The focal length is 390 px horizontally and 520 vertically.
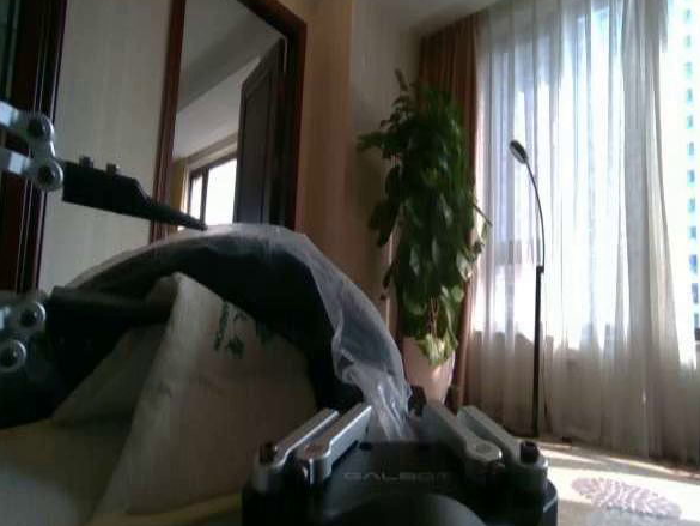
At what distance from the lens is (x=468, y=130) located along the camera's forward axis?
115.95 inches

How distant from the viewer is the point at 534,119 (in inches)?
106.70

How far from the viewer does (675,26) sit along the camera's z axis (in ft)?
7.311

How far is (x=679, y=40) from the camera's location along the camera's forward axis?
2.289 metres

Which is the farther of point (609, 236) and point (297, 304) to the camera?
point (609, 236)

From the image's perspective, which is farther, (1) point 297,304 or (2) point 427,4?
(2) point 427,4

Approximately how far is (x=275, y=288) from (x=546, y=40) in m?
3.135

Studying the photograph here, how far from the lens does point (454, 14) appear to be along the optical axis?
3.004m

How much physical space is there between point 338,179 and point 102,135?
1280 mm

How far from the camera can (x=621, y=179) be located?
2.280 metres

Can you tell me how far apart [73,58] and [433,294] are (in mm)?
1955

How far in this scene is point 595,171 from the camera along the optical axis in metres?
2.396

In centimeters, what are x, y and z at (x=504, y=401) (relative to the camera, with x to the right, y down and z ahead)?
(105.8, 71.5, 259.9)

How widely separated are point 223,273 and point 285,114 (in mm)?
2716

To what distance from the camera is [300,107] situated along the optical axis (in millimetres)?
2762

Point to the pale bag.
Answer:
(218, 370)

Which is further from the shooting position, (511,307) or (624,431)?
(511,307)

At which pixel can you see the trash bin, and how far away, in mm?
(254, 277), 219 mm

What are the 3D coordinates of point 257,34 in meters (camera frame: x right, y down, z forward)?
(-0.700, -1.305, 2.998)
